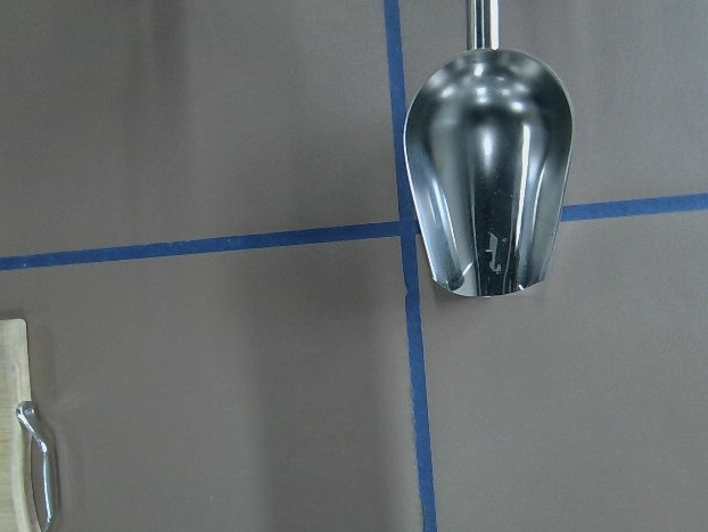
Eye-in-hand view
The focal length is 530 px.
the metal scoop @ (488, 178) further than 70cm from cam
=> No
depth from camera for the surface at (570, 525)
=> Measured from the camera, the surface at (570, 525) is 34cm away.
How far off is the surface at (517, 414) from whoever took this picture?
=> The surface at (517, 414) has a depth from the camera of 34cm.
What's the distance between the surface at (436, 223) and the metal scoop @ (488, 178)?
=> The surface at (436, 223) and the metal scoop @ (488, 178) sit about 4cm from each other.
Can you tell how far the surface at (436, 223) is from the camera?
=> The surface at (436, 223) has a depth from the camera of 33cm.
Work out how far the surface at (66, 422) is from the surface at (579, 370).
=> In the real scene, the surface at (66, 422) and the surface at (579, 370) are separated by 37cm, point to point.
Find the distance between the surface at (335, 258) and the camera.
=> Seen from the camera, the surface at (335, 258) lies at a depth of 36cm.
